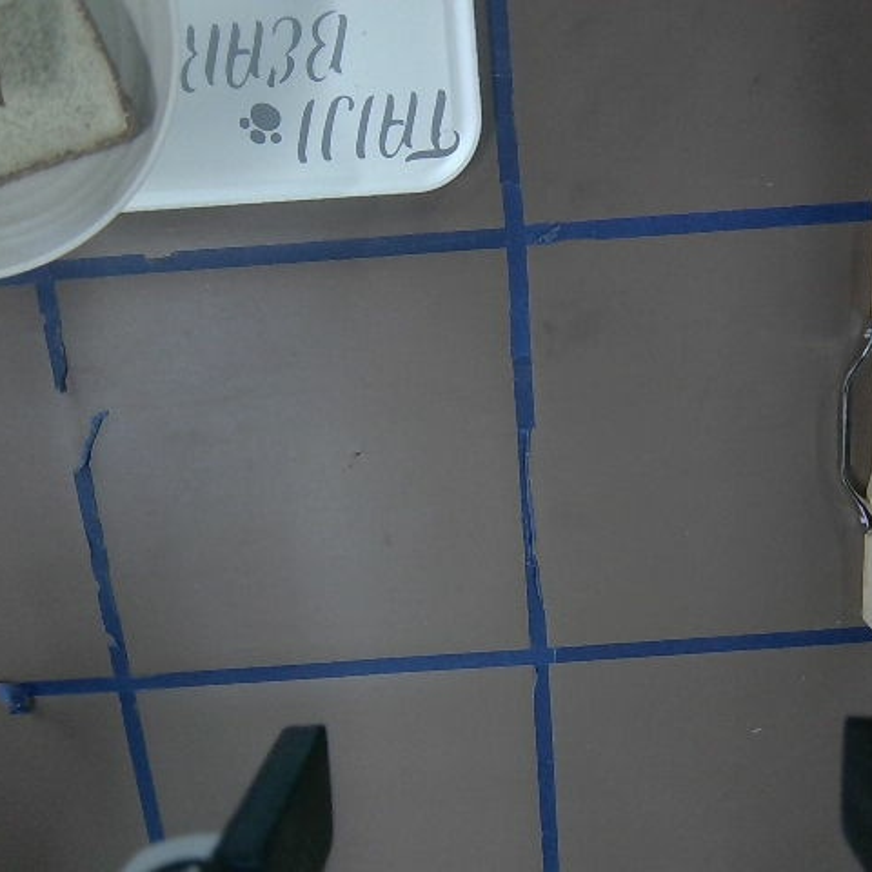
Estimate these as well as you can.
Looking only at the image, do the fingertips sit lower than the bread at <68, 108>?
yes
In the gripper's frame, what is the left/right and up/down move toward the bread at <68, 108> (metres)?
0.185 metres to the left, 0.165 metres up
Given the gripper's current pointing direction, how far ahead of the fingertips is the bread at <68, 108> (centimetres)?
18.2 centimetres
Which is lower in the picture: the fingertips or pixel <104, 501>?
the fingertips
